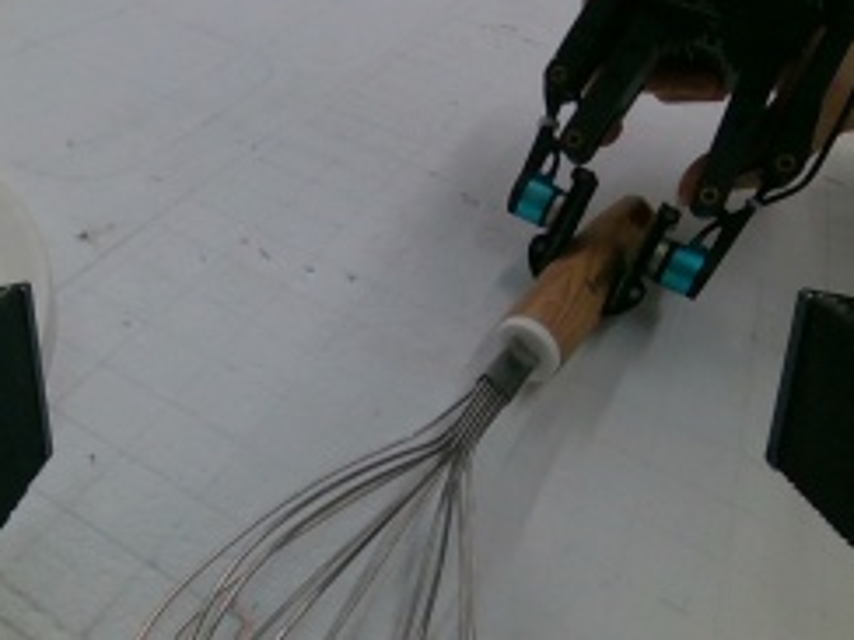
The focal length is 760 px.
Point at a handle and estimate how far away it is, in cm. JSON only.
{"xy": [551, 320], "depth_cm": 21.7}
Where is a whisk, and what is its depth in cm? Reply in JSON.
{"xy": [309, 620], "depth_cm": 16.4}
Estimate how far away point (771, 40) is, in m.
0.226
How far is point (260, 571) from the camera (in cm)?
17.1
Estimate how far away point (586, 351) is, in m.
0.246
